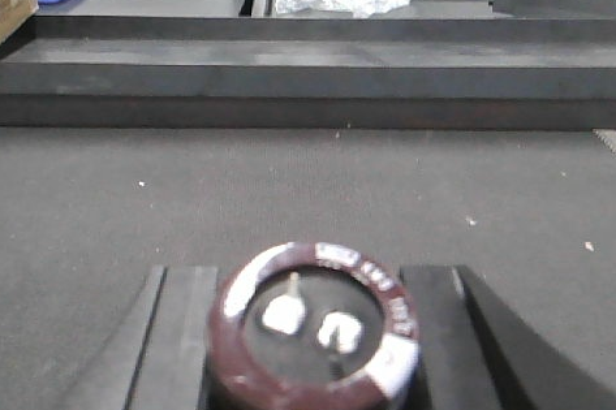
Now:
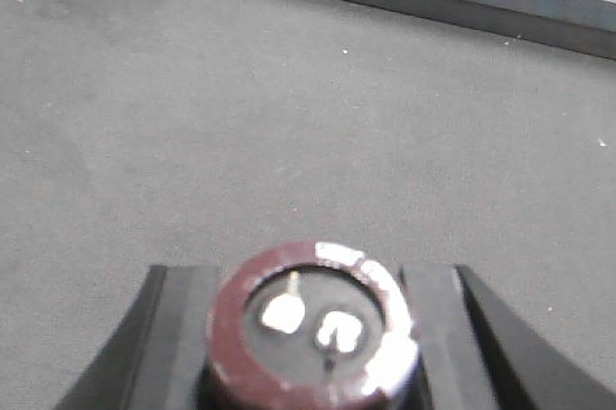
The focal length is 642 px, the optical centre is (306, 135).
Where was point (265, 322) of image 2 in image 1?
moved
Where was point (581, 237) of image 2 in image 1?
hidden
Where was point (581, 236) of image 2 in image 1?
hidden
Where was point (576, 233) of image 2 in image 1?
hidden
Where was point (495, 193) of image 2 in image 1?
hidden
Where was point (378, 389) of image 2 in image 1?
moved
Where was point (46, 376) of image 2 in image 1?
out of view
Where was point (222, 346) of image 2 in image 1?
moved
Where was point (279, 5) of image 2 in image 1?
[54, 149]
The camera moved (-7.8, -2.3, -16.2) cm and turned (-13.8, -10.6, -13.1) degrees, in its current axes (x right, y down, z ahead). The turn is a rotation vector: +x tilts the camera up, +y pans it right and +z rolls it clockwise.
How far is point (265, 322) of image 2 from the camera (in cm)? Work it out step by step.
Match in image 1: it moved, so can't triangulate
Depth: about 9.2 cm
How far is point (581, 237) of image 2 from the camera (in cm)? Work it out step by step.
Match in image 1: hidden, so can't triangulate
Depth: about 62.1 cm
